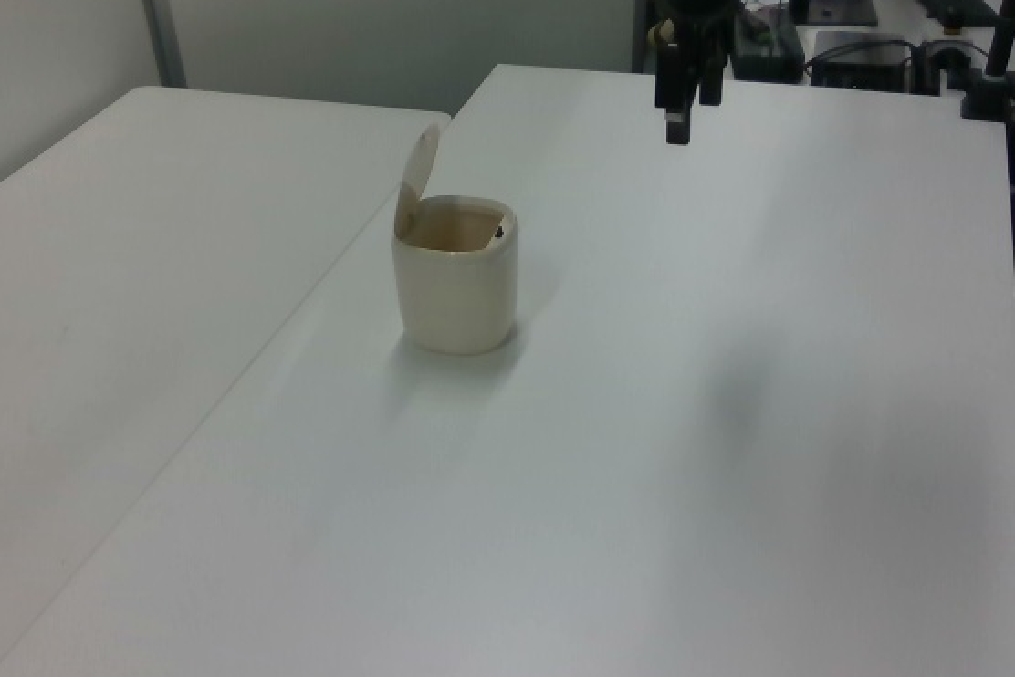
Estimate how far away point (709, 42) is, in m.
1.030
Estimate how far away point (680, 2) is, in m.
1.002
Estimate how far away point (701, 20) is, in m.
1.005
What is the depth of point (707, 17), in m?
1.003
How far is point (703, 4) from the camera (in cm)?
99.5
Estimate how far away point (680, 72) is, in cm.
100.4
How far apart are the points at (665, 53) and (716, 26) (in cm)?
9.1
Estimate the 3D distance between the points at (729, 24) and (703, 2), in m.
0.107
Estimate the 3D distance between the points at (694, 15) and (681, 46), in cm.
2.9
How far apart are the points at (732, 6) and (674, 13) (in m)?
0.053
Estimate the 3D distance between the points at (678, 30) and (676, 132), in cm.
9.4
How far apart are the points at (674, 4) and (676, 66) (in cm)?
5.7
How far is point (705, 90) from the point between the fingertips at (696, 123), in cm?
4.6
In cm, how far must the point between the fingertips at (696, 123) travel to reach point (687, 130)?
5.3
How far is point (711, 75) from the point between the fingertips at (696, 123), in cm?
5.3
